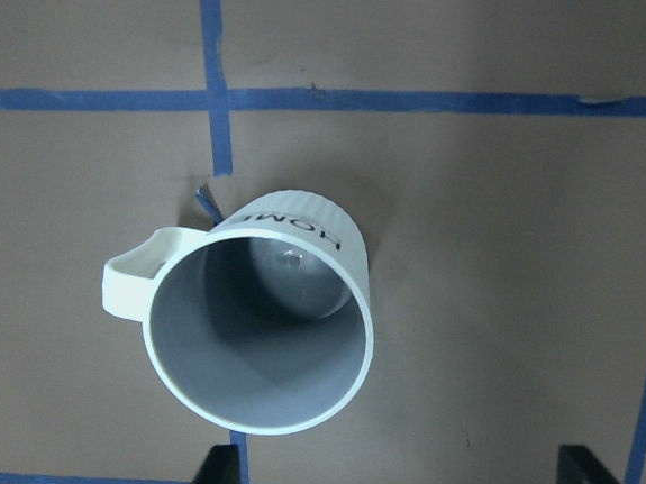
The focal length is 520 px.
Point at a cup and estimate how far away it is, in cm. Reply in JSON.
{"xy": [263, 325], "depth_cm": 28.2}
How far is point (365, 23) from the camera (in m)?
0.244
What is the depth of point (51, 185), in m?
0.273
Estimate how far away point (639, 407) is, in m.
0.302
